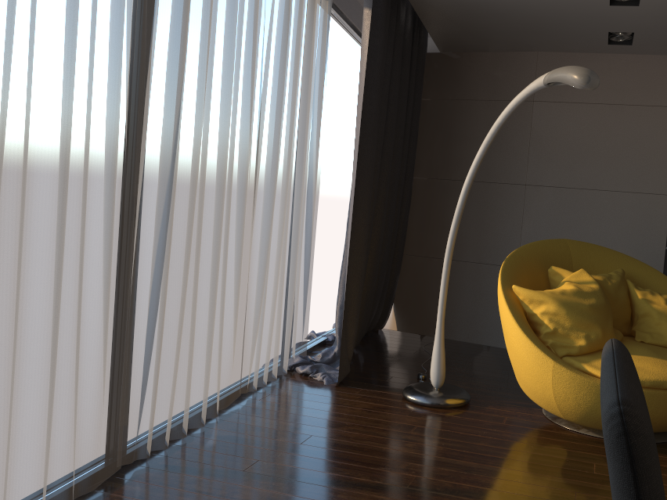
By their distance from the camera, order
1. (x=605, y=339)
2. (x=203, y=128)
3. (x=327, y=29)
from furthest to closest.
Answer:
(x=327, y=29) → (x=605, y=339) → (x=203, y=128)

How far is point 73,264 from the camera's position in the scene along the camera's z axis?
2.38 m

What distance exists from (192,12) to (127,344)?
1.38 metres

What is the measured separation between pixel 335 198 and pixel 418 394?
2.01m

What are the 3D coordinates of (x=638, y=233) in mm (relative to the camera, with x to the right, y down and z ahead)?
(2437, -132, 5254)

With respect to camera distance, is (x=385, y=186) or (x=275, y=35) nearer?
(x=275, y=35)

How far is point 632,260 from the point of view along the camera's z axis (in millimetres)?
4279

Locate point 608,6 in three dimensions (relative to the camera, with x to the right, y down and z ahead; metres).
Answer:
(1.74, -1.55, 4.16)

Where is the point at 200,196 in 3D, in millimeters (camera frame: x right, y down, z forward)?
(-576, -238, 3150)

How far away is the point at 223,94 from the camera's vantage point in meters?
3.23

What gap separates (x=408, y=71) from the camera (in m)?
5.25

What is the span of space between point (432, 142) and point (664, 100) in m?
1.95

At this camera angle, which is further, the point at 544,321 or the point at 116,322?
the point at 544,321

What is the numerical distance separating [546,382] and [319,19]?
2668 millimetres

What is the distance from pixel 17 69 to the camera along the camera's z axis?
2078 mm

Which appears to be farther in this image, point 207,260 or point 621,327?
point 621,327

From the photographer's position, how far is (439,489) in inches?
108

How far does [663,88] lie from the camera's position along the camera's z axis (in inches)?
203

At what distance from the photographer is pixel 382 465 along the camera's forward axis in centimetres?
298

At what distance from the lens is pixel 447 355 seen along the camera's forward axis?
17.4 ft

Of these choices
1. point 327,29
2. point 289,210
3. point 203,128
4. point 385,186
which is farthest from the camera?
point 385,186

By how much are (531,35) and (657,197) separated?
1.62m

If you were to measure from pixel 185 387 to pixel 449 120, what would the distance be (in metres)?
3.65
